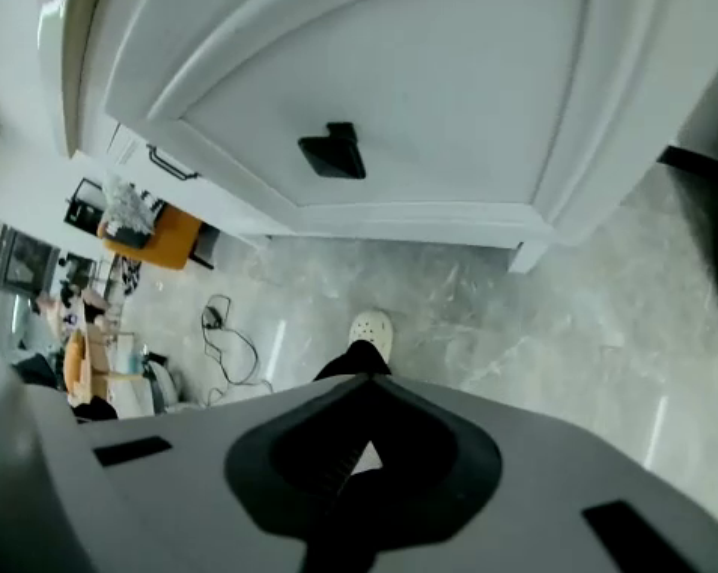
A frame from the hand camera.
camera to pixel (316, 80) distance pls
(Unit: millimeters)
Roughly 154 millimeters from the viewpoint.
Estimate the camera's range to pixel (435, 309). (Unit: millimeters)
Approximately 580 millimeters.
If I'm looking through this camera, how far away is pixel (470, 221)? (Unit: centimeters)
About 32.0 centimeters.
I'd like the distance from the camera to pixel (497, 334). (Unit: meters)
0.499 meters, roughly.
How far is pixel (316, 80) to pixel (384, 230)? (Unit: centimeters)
approx 30.7 centimeters
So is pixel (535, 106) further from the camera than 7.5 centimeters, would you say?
yes
